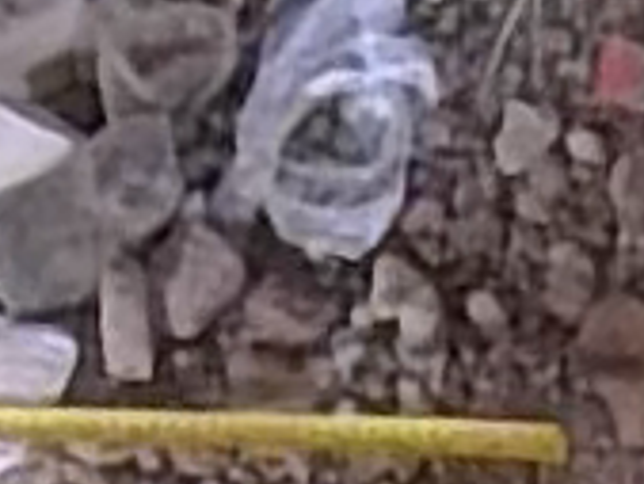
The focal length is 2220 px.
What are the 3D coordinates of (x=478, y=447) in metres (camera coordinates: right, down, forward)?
(0.073, 0.095, 1.024)

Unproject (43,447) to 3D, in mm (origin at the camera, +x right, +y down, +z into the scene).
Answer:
(-132, 98, 1052)

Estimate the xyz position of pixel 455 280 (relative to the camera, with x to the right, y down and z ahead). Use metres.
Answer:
(0.066, 0.019, 1.091)

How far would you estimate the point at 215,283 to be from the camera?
3.477 feet

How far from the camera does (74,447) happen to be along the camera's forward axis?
41.42 inches

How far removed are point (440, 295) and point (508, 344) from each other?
4.2cm

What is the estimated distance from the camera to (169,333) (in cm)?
104.8

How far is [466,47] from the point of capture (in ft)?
3.640

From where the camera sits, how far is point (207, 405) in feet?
3.467

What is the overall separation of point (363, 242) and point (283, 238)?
39 mm

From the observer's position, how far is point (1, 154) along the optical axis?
1040 millimetres

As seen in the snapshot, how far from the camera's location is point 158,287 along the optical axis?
41.28 inches

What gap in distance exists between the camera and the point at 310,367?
1.067 m

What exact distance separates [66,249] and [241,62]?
12.4 centimetres

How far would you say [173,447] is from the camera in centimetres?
105.5
